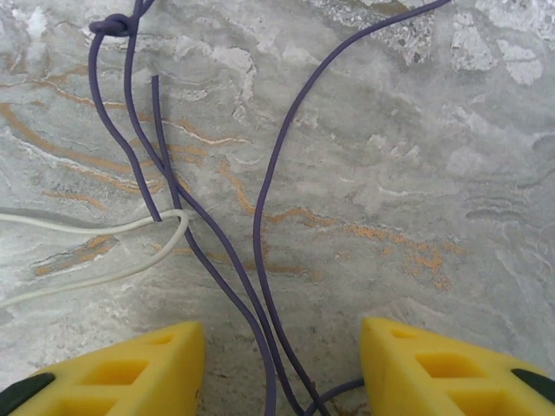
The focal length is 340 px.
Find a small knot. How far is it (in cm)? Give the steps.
Pixel: (118, 25)
Edges: (89, 25), (135, 25)
Span in pixels = 135 − 89 = 46 px
Actual span ≈ 1.3 cm
Depth = focal length × actual span ÷ span in pixels = 340 × 1.3 ÷ 46 = 9.6 cm
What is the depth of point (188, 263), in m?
0.096
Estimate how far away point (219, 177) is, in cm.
9.9
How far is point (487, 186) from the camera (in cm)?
10.3
